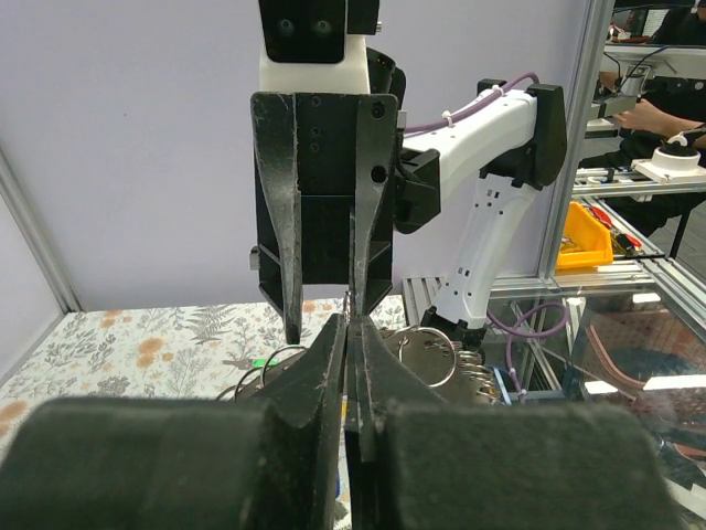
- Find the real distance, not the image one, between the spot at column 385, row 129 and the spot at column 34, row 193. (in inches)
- roughly 34.6in
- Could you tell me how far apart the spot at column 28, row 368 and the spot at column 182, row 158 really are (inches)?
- roughly 18.4in
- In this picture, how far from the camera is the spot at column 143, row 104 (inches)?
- roughly 28.8in
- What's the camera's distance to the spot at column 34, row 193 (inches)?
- roughly 31.9in
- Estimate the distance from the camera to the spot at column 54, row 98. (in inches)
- roughly 28.5in
